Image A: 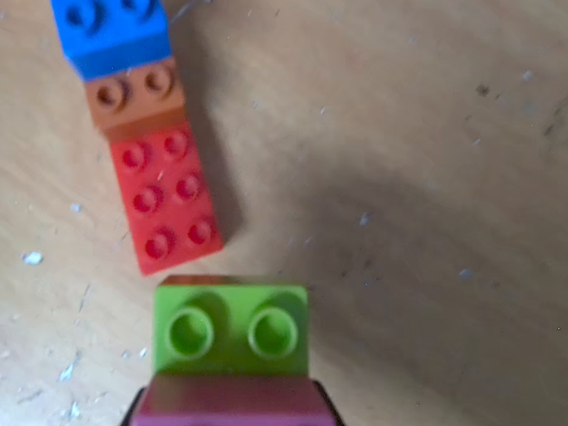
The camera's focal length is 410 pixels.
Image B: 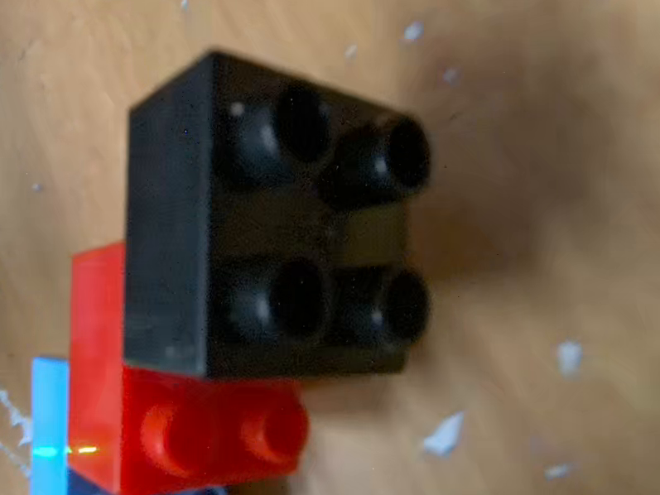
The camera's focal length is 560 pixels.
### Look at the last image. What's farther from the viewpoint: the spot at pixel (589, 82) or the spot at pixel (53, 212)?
spot at pixel (53, 212)

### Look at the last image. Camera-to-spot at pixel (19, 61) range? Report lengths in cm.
13.4

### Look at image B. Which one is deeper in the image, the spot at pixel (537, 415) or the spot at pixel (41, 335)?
spot at pixel (41, 335)

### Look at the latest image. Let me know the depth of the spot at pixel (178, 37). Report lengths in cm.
11.9

